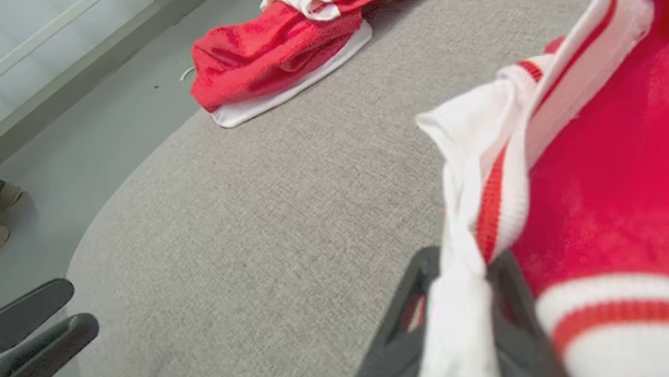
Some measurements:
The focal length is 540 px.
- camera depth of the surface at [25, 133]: 208 centimetres
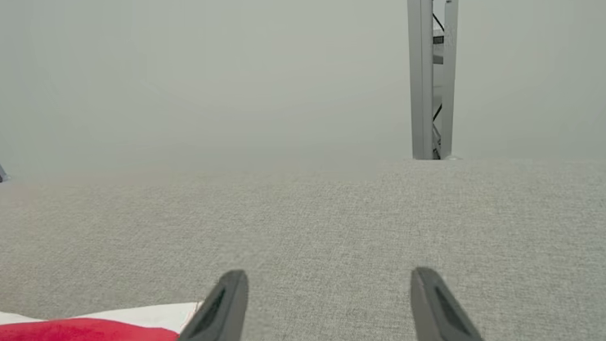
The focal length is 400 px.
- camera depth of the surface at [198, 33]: 68 centimetres
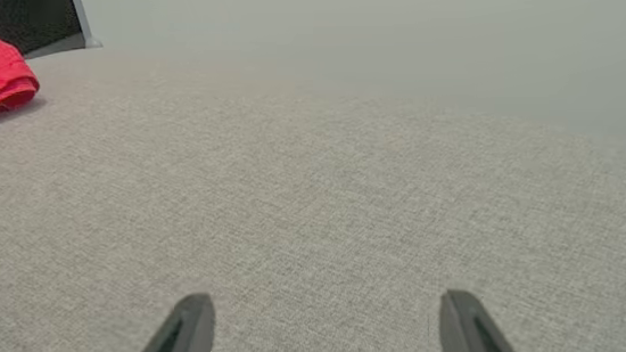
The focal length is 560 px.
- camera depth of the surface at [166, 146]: 32 centimetres
